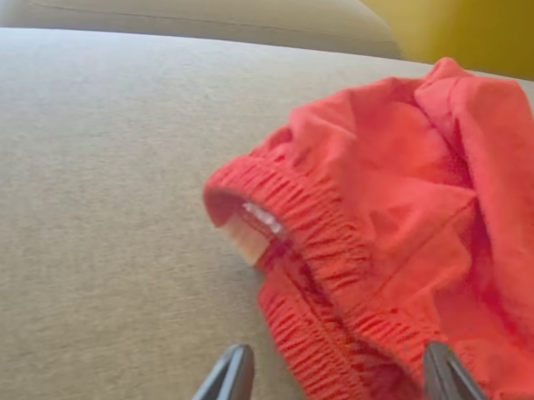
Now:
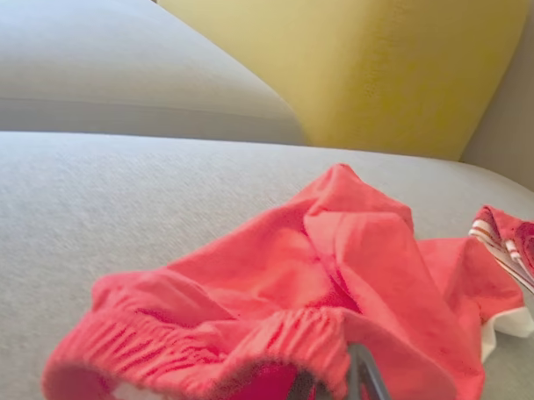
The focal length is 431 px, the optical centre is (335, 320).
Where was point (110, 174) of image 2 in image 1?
[228, 62]
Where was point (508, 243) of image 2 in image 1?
out of view
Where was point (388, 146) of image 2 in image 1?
[493, 73]
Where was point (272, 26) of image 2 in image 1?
out of view
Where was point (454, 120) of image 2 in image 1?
out of view
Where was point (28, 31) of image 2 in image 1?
out of view
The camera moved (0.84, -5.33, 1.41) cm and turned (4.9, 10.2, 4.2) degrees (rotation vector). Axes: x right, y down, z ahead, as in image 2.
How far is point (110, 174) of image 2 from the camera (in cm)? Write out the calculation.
Same point in image 1: (228, 62)
Lens distortion: small
Corrected for the turn = (228, 62) rotated by (-4.9, -10.2, -4.2) degrees = (131, 106)
Shift in y = 106 - 174 = -68 px
Pixels from centre = 106 - 320 = -214 px
Depth = (focal length * move down - pixels from centre * move ahead) / shift = (431 * (-5.33) - (-214) * 1.41) / (-68) = (-2297.23 - (-301.74)) / (-68) = -1995.49 / (-68) = 29.3 cm
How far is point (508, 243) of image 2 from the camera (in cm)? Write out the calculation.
Same point in image 1: out of view, so can't triangulate
Depth: about 36.7 cm
